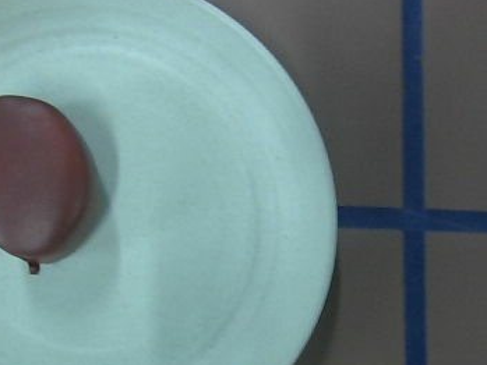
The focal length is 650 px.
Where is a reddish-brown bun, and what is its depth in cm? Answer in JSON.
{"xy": [34, 194], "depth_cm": 23.7}
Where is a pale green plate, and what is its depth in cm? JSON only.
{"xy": [176, 287], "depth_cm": 27.6}
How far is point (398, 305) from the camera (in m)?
0.28
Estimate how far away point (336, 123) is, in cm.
28.8
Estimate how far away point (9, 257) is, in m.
0.27
